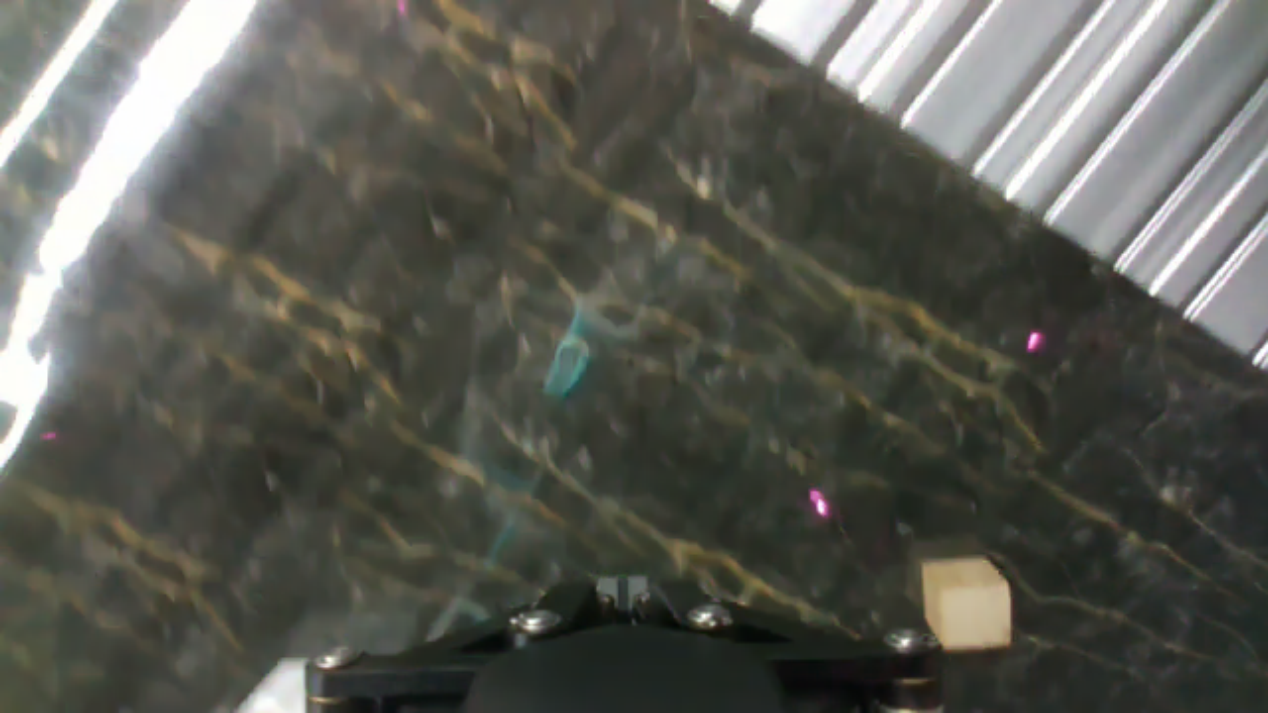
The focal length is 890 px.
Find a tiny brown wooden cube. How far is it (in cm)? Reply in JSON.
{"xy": [967, 599], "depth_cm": 38.6}
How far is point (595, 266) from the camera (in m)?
0.369
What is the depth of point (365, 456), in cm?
39.9
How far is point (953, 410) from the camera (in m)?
0.376
